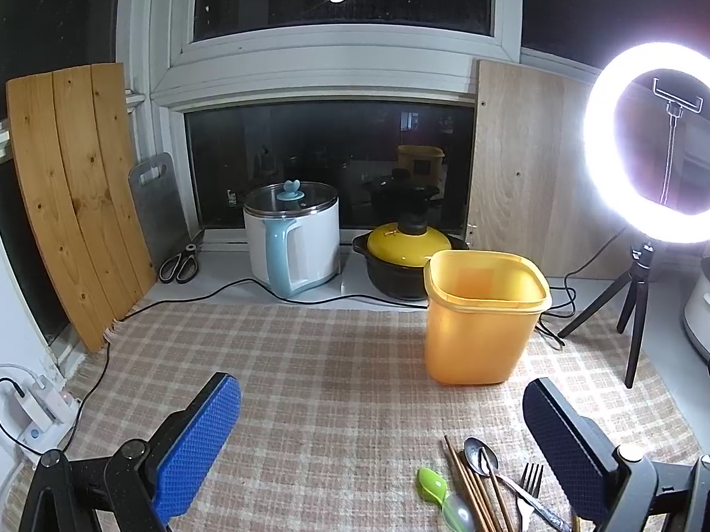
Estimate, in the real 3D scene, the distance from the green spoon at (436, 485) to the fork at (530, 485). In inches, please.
4
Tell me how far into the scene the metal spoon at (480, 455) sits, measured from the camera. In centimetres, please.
32
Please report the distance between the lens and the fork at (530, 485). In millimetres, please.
290
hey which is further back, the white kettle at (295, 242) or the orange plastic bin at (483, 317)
white kettle
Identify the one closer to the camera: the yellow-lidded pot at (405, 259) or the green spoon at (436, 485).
green spoon
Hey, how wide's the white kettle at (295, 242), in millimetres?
160
